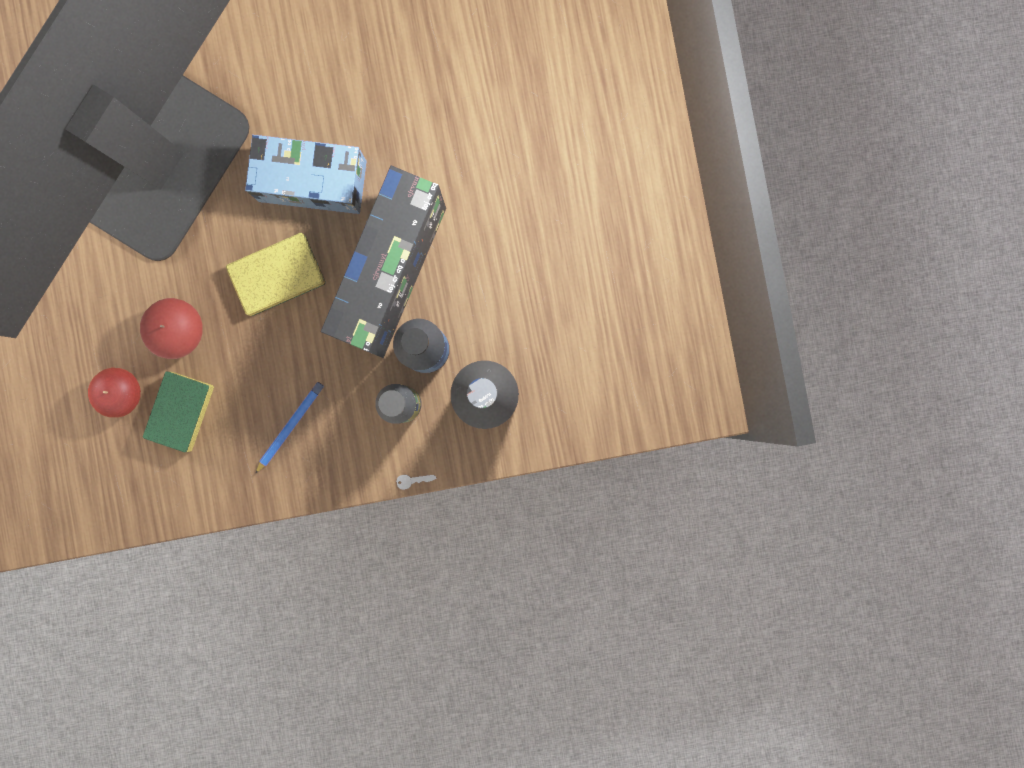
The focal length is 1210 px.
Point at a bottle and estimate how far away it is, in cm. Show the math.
Position in the image: (421, 346)
Edge pixels: (403, 364), (438, 329)
Apparent size = √((438 - 403)² + (364 - 329)²) = 49 px
Physical size ≈ 5.7 cm
Depth = focal length × physical size / apparent size = 1210 × 5.7 / 49 = 140.8 cm
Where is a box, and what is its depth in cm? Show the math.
Position in the image: (306, 174)
Edge pixels: (248, 167), (363, 181)
Apparent size = √((363 - 248)² + (181 - 167)²) = 116 px
Physical size ≈ 13.8 cm
Depth = focal length × physical size / apparent size = 1210 × 13.8 / 116 = 143.9 cm
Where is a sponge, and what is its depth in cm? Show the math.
Position in the image: (275, 274)
Edge pixels: (236, 292), (314, 258)
Apparent size = √((314 - 236)² + (292 - 258)²) = 85 px
Physical size ≈ 10.6 cm
Depth = focal length × physical size / apparent size = 1210 × 10.6 / 85 = 150.9 cm
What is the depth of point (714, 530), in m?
2.262
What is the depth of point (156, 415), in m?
1.501
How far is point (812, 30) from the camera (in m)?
2.284
